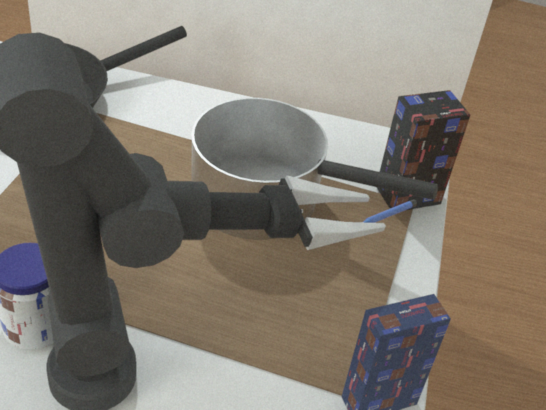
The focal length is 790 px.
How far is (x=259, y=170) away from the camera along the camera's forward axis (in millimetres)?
1270

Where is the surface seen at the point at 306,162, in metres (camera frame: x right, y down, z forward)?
(0.054, -0.067, 1.250)

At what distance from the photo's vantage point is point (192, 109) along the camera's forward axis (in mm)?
1385

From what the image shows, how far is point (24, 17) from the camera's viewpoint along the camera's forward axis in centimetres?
275.1

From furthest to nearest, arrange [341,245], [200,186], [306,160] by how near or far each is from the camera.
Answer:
[306,160] > [341,245] > [200,186]

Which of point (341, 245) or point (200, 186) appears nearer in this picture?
point (200, 186)

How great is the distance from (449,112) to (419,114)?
1.85 inches

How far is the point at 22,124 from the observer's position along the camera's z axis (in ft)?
2.088

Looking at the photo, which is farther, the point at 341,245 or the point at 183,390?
the point at 341,245

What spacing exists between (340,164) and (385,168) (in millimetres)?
140

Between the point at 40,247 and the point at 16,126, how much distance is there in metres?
0.177

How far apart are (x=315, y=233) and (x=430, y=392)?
3.452 feet

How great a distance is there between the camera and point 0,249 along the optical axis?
1.095 meters

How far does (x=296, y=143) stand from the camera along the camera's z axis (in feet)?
4.105

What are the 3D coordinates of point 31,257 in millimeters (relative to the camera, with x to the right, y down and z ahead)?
(-287, 62, 939)

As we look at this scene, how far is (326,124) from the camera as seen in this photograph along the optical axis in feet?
4.568

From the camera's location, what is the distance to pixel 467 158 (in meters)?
2.412
